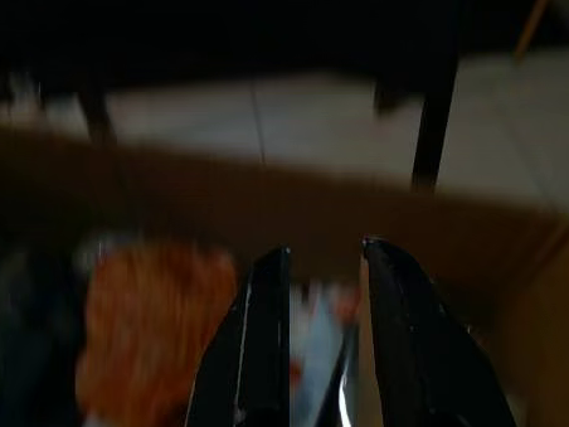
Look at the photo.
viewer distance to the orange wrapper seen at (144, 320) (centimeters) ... 31
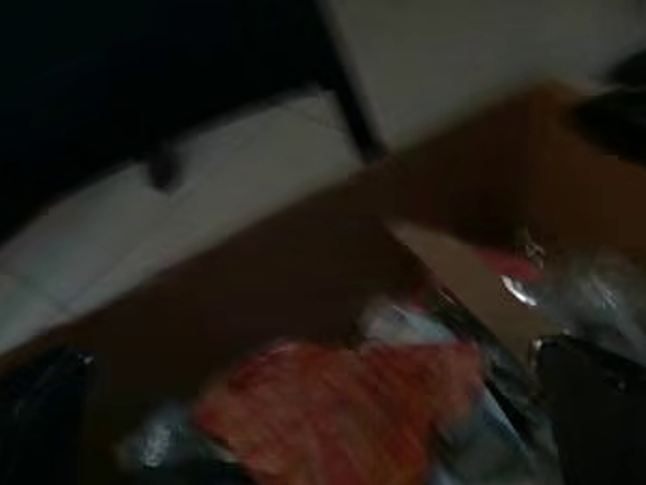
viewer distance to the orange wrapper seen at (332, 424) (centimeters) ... 40
